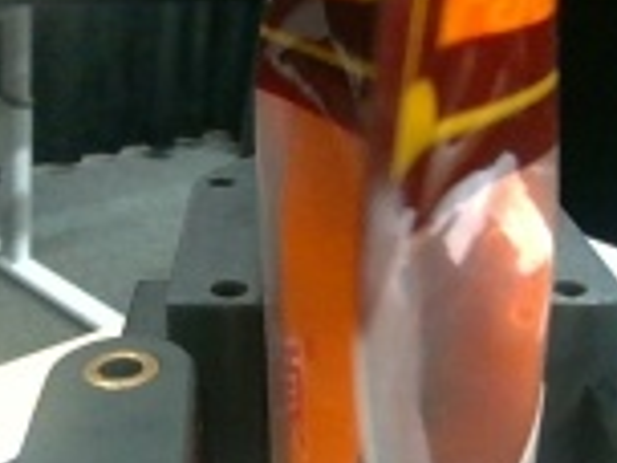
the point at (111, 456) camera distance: 6.5 cm
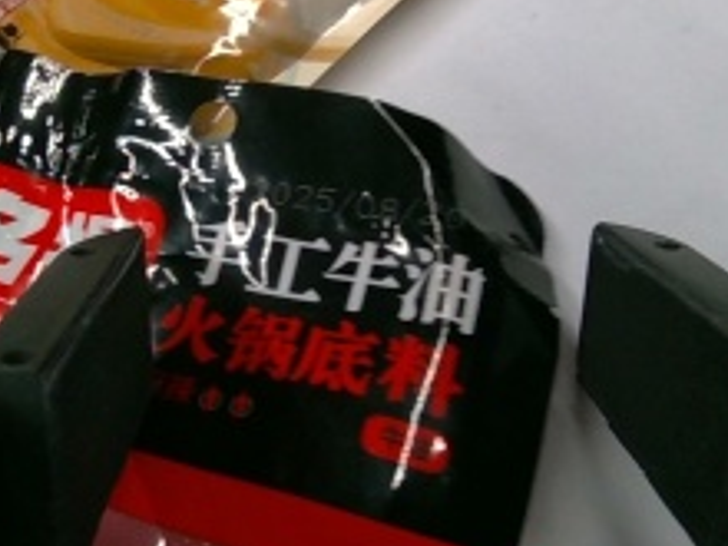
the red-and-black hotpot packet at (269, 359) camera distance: 9.8 cm
